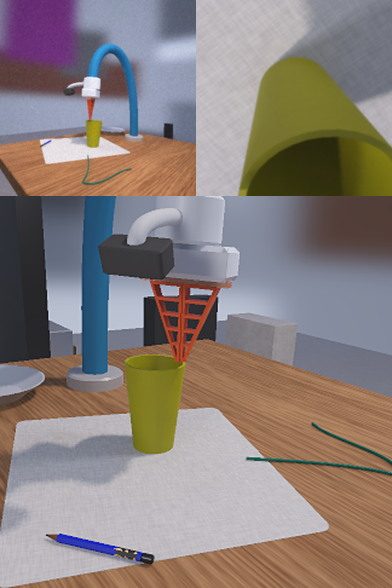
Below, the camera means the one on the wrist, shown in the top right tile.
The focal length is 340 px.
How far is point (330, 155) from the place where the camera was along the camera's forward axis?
197 millimetres

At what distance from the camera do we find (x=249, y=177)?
12.6 centimetres

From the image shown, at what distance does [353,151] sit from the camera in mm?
183

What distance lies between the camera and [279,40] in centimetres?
20.9

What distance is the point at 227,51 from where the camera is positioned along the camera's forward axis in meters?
0.208

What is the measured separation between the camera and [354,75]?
0.737 ft
